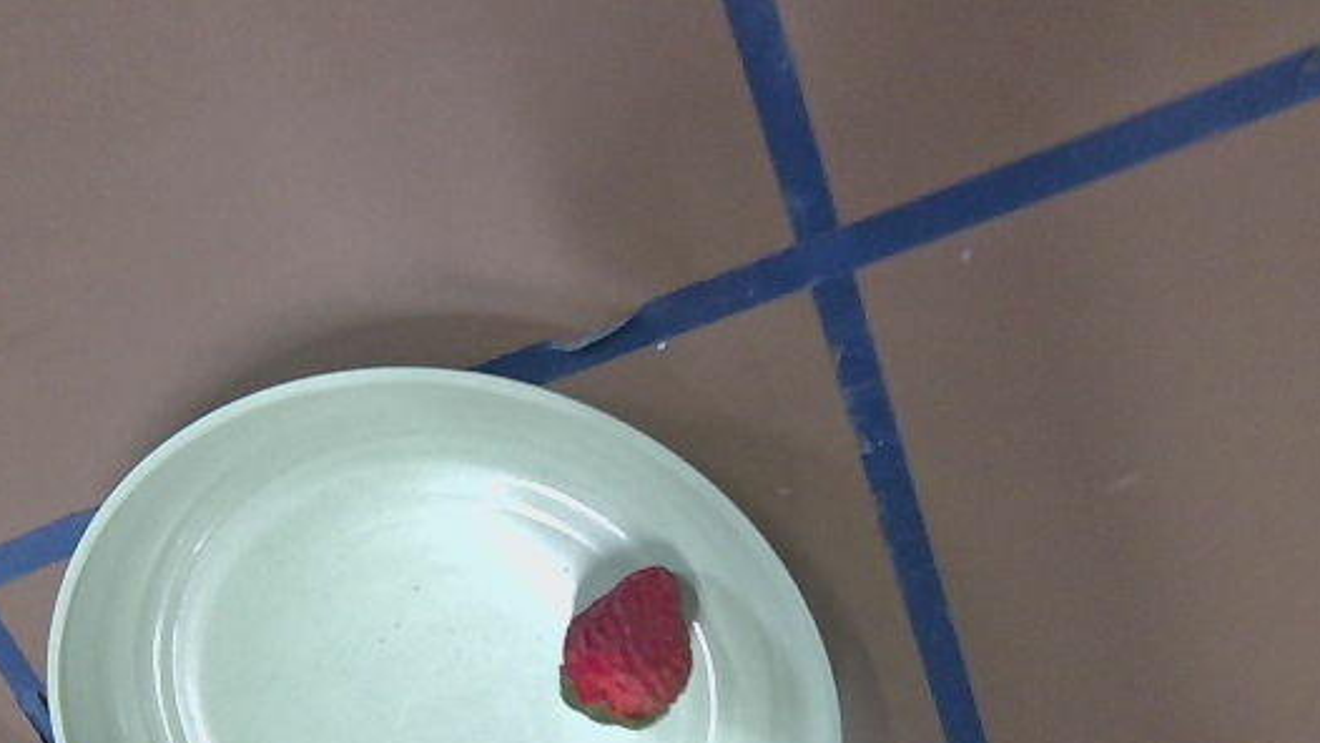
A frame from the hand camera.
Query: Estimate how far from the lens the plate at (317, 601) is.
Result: The plate at (317, 601) sits about 29.6 centimeters away.
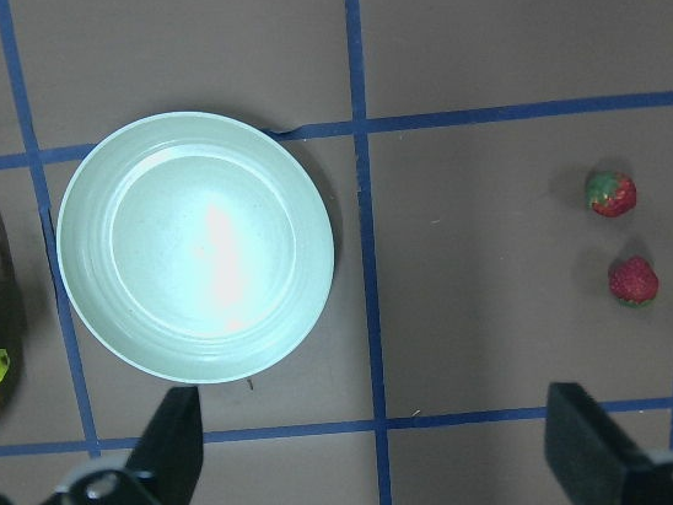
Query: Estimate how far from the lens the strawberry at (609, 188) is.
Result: The strawberry at (609, 188) sits about 39.8 centimeters away.
